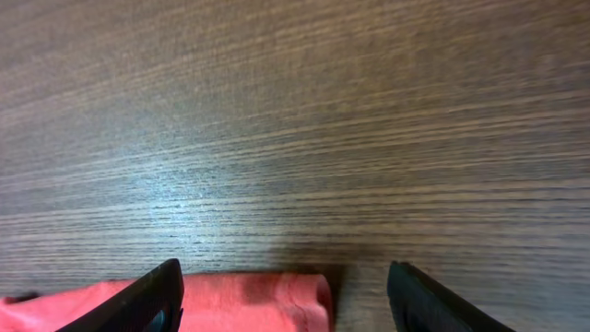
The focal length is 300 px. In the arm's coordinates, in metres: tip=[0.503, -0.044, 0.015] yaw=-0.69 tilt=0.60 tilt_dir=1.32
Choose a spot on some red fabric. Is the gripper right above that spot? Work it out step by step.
Red fabric: at (244, 302)
Where the gripper would land: (309, 260)
Offset right in the picture ≈ -0.027 m
Offset up in the picture ≈ -0.018 m
Picture right, in the arm's axes = (cos(yaw), sin(yaw)) = (cos(-0.69), sin(-0.69)) = (0.771, -0.637)
Picture up, in the arm's axes = (-sin(yaw), cos(yaw)) = (0.637, 0.771)
Move = offset right × picture right + offset up × picture up = -0.027 × (0.771, -0.637) + (-0.018) × (0.637, 0.771) = (-0.032, 0.003) m
New position = tip + move = (0.503, -0.044) + (-0.032, 0.003) = (0.471, -0.041) m
Distance to move = √((-0.032)² + 0.003²) = 0.032 m
Lined up (within 0.02 m)? 0.032 ≥ 0.02, so no
